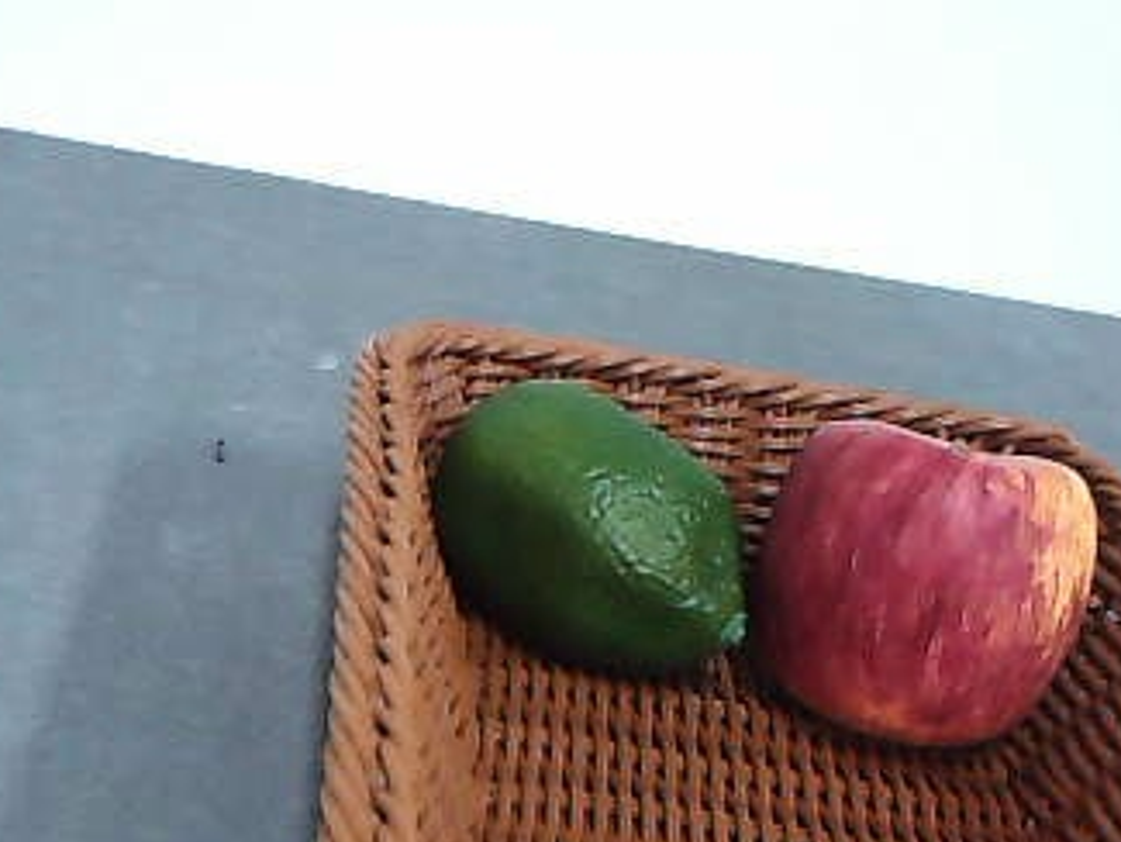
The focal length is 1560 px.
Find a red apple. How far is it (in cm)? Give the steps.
Pixel: (929, 564)
Edge pixels: (760, 554), (1077, 623)
Apparent size = sqrt((1077 - 760)^2 + (623 - 554)^2) = 324 px
True size ≈ 6.8 cm
Distance = focal length * true size / apparent size = 1560 * 6.8 / 324 = 32.7 cm
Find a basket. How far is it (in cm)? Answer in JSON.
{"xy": [498, 781], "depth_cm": 33.2}
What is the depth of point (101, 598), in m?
0.39
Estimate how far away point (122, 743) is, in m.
0.34
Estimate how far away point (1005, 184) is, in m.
0.71
